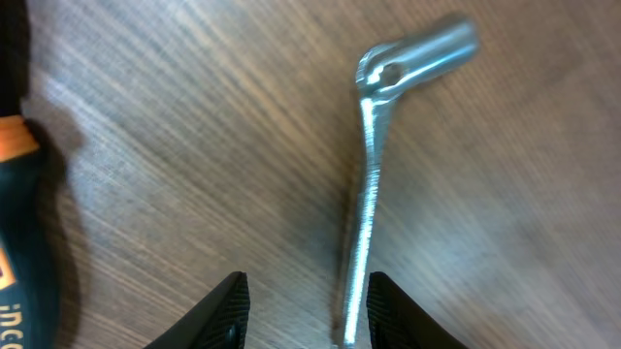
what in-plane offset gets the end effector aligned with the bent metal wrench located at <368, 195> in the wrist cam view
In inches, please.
right 0.9, then up 0.5
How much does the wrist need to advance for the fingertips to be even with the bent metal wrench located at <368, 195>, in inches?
1.3
